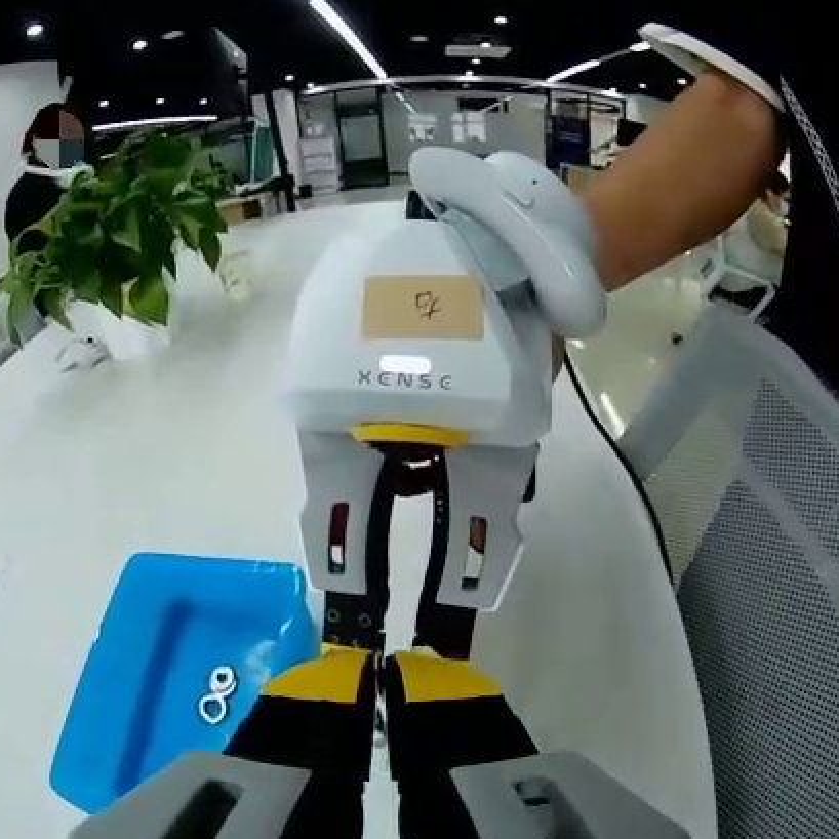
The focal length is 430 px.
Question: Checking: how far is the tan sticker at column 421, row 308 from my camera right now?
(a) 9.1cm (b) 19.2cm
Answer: a

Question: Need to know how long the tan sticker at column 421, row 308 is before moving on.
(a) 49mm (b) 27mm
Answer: b

